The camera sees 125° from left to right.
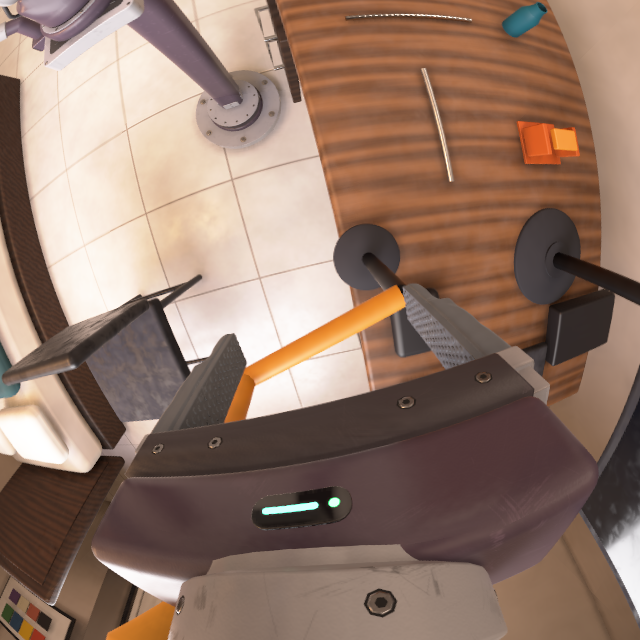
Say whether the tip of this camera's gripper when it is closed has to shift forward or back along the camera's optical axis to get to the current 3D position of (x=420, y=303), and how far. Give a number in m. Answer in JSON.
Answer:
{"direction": "back", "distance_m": 0.041}

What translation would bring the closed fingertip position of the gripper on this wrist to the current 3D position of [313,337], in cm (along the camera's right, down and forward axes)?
(-0.8, 1.4, 12.5)

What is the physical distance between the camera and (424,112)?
403mm

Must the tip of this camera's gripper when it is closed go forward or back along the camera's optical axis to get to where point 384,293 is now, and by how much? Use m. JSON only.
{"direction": "forward", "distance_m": 0.113}

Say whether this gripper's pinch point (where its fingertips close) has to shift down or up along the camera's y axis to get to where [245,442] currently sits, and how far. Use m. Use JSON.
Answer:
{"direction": "down", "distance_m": 0.027}

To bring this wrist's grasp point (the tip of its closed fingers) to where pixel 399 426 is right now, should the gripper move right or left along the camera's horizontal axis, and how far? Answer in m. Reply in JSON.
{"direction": "right", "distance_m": 0.016}

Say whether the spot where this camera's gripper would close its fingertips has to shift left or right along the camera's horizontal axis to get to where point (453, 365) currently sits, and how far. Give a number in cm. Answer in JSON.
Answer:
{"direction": "right", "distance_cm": 5.4}

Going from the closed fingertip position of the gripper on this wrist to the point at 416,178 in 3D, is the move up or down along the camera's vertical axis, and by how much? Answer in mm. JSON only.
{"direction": "up", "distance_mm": 250}

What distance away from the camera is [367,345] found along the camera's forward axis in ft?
1.882

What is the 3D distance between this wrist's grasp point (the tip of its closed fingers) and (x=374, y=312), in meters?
0.124

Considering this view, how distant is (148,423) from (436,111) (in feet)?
6.832

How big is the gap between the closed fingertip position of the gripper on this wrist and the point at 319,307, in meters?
1.144

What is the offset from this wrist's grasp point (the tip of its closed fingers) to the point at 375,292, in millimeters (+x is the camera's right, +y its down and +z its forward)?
(101, -55, 346)

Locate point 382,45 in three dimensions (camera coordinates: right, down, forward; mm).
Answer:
(111, -487, 350)

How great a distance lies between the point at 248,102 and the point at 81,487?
2.213 metres

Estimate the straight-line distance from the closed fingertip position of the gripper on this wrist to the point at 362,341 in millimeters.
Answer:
400

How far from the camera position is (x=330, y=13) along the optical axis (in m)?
0.321

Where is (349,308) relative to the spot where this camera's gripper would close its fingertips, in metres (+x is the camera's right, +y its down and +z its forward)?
(0.133, -0.057, 1.147)

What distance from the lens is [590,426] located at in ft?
3.151

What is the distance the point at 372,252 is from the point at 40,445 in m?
1.753
